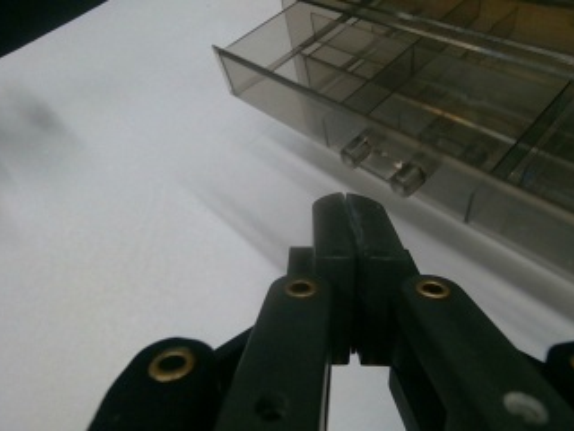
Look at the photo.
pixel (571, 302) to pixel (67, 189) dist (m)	0.348
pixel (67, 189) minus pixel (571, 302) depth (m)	0.138
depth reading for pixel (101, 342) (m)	0.230
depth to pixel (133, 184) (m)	0.307
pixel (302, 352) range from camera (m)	0.058
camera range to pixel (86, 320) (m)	0.241
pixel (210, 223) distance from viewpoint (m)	0.266
